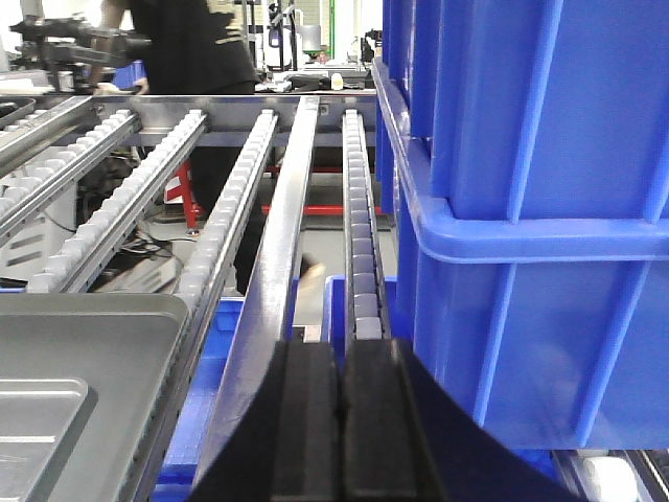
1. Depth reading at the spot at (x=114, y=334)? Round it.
43 cm or so.
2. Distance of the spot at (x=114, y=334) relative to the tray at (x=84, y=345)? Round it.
I'd say 2 cm.
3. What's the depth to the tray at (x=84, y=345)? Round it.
Somewhere near 42 cm.
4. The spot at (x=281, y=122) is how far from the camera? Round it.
That's 104 cm.
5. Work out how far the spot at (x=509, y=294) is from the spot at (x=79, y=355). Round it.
That's roughly 33 cm.
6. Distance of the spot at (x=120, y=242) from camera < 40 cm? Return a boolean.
false
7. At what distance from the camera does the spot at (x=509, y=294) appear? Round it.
About 27 cm from the camera.
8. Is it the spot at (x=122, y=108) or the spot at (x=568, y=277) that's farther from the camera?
The spot at (x=122, y=108) is further away.
